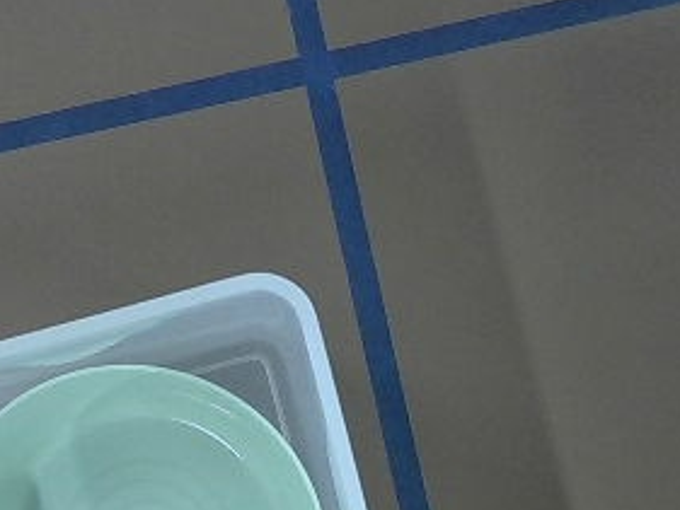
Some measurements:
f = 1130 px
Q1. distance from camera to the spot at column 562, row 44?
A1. roughly 39.2 cm

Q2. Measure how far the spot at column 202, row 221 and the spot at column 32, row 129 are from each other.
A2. roughly 6.5 cm

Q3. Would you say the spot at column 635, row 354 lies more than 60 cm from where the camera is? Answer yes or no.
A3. no

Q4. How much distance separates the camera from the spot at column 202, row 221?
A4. roughly 37.9 cm

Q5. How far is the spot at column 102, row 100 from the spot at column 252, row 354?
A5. roughly 10.0 cm

